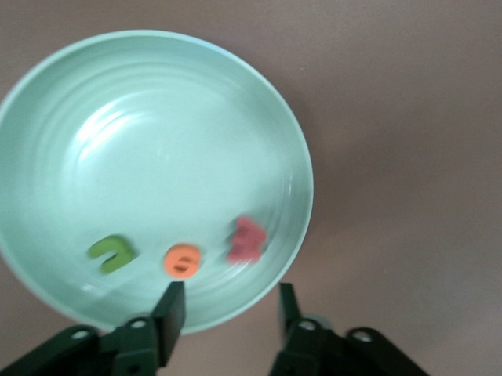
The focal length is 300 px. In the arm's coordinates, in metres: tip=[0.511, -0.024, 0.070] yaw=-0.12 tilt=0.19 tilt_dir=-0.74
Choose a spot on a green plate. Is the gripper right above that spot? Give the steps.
Green plate: pixel (143, 136)
Spot straight below the gripper: (223, 246)
Gap right in the image ~ -0.050 m
Gap up in the image ~ 0.085 m
Image right, in the arm's axes = (cos(yaw), sin(yaw)) = (cos(-0.12), sin(-0.12)) = (0.993, -0.120)
Image up, in the arm's axes = (-sin(yaw), cos(yaw)) = (0.120, 0.993)
Move = gap right * image right + gap up * image up = -0.050 * (0.993, -0.120) + 0.085 * (0.120, 0.993) = (-0.039, 0.090) m
Goal = tip + move = (0.511, -0.024) + (-0.039, 0.090) = (0.472, 0.066) m
Distance to move = sqrt((-0.039)**2 + 0.090**2) = 0.098 m
Lined up (within 0.02 m)? 0.098 >= 0.02, so no
